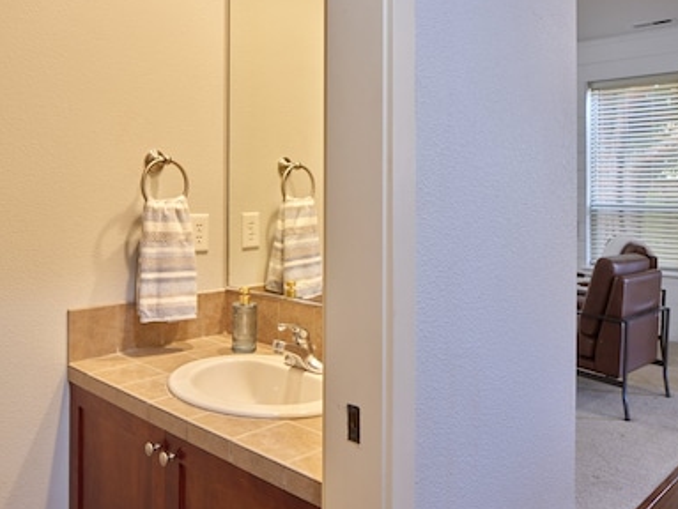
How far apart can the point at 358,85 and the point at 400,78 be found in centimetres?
6

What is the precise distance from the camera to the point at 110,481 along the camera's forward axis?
63.8 inches

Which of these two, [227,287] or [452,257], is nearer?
[452,257]

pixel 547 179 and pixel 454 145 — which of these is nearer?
pixel 454 145

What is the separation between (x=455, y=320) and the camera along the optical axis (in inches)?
42.7

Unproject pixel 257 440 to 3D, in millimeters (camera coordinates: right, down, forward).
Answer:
(-162, 367, 1256)

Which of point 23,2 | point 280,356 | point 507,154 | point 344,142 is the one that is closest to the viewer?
point 344,142

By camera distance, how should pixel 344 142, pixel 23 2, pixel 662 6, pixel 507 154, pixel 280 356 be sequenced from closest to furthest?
1. pixel 344 142
2. pixel 507 154
3. pixel 23 2
4. pixel 280 356
5. pixel 662 6

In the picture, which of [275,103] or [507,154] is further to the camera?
[275,103]

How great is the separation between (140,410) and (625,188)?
520cm

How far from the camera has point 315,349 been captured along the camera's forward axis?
1.85 m

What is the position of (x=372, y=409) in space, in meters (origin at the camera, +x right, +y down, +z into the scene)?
(0.05, 0.23, 0.94)

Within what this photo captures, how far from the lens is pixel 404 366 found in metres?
0.95

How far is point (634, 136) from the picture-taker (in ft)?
18.2

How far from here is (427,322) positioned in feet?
3.31

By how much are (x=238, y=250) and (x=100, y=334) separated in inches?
21.4

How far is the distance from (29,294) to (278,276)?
30.1 inches

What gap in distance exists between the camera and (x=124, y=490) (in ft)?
5.15

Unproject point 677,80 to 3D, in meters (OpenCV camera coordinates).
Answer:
(2.77, -1.44, 5.30)

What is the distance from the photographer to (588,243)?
587cm

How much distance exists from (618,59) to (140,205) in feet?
16.3

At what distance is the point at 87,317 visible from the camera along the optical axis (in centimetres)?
178

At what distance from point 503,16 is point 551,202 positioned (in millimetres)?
414
